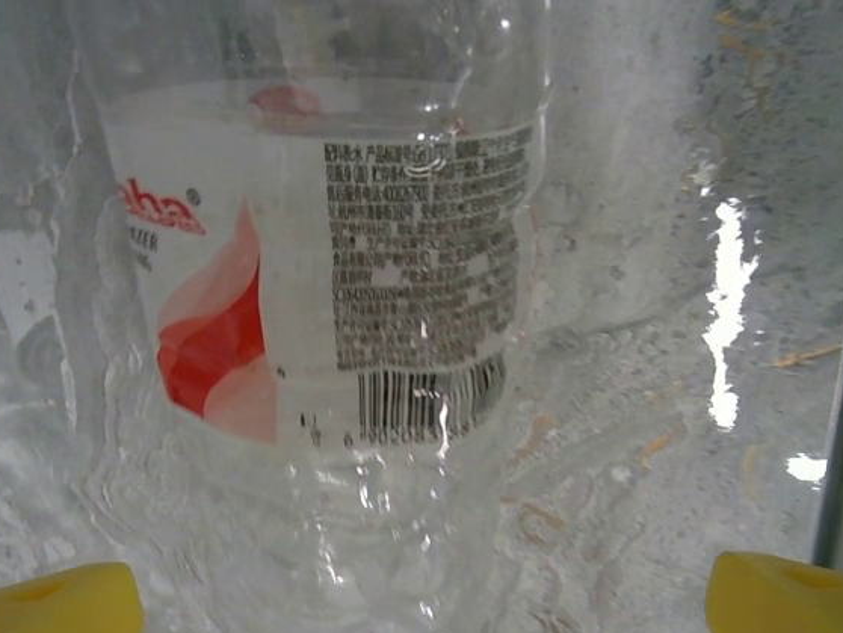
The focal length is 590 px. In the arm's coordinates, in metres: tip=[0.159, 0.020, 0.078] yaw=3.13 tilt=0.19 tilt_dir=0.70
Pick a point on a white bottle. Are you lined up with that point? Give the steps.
White bottle: at (330, 159)
Going straight down, the gripper lands at: (433, 525)
Error right in the picture ≈ -0.011 m
Error up in the picture ≈ 0.064 m
Picture right, in the arm's axes = (cos(yaw), sin(yaw)) = (cos(3.13), sin(3.13)) = (-1.000, 0.012)
Picture up, in the arm's axes = (-sin(yaw), cos(yaw)) = (-0.012, -1.000)
Move = error right × picture right + error up × picture up = -0.011 × (-1.000, 0.012) + 0.064 × (-0.012, -1.000) = (0.010, -0.064) m
New position = tip + move = (0.159, 0.020) + (0.010, -0.064) = (0.169, -0.044) m
Length of the move = √(0.010² + (-0.064)²) = 0.065 m
Lined up (within 0.02 m)? 0.065 ≥ 0.02, so no
